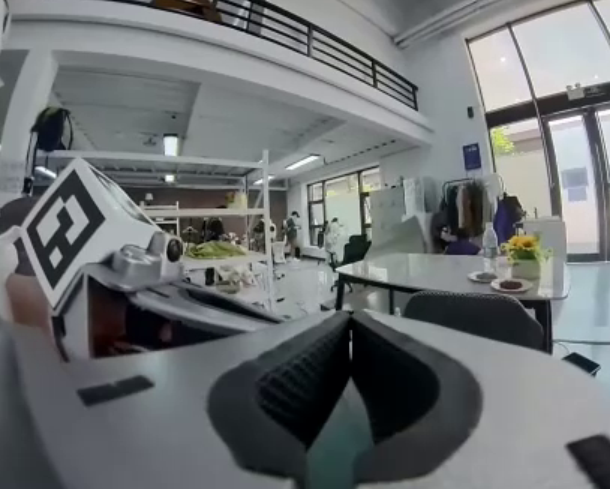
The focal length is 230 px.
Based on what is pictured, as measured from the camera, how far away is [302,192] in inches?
263.55

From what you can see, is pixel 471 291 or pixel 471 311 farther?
pixel 471 291

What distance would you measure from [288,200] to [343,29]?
194.54 inches

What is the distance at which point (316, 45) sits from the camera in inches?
96.87

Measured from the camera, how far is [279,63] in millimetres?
1812

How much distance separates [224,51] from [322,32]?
1.776m

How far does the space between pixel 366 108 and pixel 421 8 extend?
3628mm

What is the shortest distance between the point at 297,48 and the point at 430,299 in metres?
3.293

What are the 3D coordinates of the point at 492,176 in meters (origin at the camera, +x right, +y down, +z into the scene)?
(2.856, -0.960, 2.619)

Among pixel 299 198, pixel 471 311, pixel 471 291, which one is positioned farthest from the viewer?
pixel 299 198

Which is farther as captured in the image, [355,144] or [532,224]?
[355,144]

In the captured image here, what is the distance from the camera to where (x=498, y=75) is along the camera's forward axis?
239.9 centimetres

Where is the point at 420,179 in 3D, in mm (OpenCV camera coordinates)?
(2095, -1157, 3645)

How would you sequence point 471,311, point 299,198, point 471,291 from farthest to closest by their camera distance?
1. point 299,198
2. point 471,291
3. point 471,311

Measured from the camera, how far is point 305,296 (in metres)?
3.918

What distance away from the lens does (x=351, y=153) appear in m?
5.228

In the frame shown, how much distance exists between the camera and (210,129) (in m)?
3.338

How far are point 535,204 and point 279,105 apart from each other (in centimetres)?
436.5

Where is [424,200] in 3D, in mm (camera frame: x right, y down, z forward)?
(2144, -753, 3631)

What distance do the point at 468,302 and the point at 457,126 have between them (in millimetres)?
4131

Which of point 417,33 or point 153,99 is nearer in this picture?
point 153,99

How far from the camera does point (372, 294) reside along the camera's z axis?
3396mm

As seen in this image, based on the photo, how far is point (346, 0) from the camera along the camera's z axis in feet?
8.480
